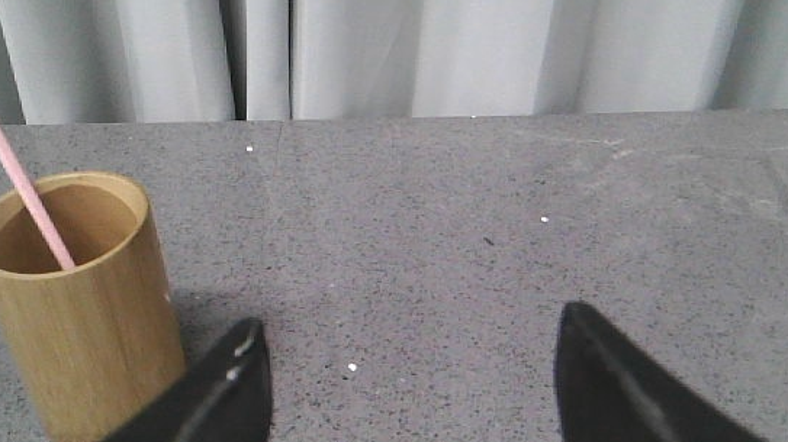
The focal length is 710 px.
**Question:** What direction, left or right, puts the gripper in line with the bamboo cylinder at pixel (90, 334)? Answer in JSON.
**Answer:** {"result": "left"}

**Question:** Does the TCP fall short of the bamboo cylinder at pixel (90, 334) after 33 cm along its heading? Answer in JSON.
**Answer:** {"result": false}

